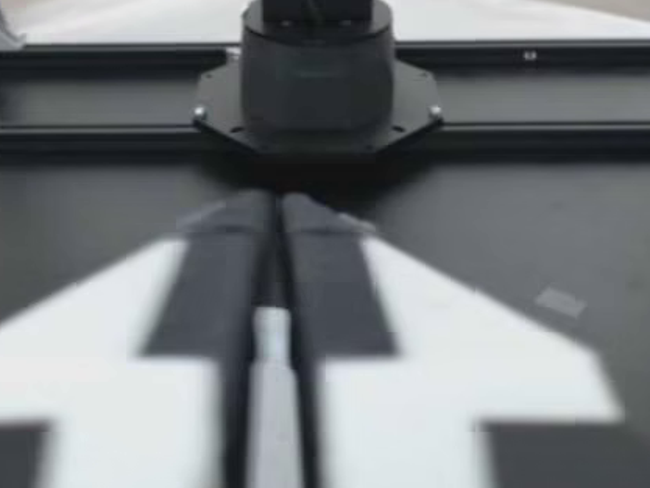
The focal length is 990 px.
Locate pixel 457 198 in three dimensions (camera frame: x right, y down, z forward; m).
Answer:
(0.098, -0.034, 0.740)

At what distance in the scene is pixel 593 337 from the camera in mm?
605

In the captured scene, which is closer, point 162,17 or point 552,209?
point 552,209

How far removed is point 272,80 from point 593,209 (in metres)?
0.26

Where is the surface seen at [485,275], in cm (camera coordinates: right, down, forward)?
(10.5, 2.0, 65.8)

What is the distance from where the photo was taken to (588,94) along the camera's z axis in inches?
35.11

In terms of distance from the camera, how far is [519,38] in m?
1.00

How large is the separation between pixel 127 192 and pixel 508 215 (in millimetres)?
282

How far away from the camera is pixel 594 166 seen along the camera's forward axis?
785 millimetres

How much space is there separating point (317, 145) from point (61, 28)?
37.0 centimetres

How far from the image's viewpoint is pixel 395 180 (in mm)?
764

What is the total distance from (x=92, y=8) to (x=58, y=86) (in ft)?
0.47

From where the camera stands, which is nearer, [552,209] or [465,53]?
[552,209]

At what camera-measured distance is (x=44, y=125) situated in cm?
80.2

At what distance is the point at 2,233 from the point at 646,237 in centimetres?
44.9

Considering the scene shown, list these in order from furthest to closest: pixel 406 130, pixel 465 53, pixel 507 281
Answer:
pixel 465 53
pixel 406 130
pixel 507 281

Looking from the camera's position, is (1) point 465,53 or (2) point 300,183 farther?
(1) point 465,53

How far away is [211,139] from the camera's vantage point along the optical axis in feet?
2.58

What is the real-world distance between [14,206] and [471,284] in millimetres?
336

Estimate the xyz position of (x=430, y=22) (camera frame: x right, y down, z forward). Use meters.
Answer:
(0.109, -0.229, 1.027)

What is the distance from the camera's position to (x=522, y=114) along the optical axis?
0.86m

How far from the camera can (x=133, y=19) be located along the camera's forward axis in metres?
1.00

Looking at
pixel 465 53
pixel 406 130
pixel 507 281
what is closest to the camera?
pixel 507 281
